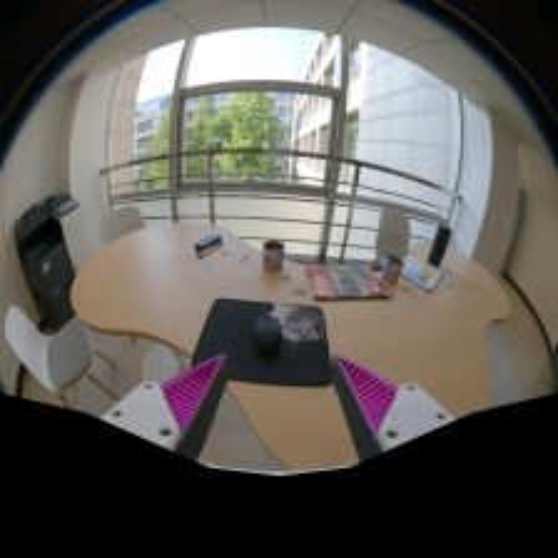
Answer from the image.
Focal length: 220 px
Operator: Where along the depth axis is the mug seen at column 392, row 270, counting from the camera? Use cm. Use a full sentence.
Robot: The z-distance from the camera to the mug seen at column 392, row 270 is 71.1 centimetres.
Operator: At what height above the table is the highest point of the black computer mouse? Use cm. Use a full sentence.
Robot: Measured up from the table, the highest point of the black computer mouse is at 5.4 centimetres.
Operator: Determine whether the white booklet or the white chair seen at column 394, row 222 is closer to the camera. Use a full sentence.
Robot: Between the white booklet and the white chair seen at column 394, row 222, the one that comes first in depth is the white booklet.
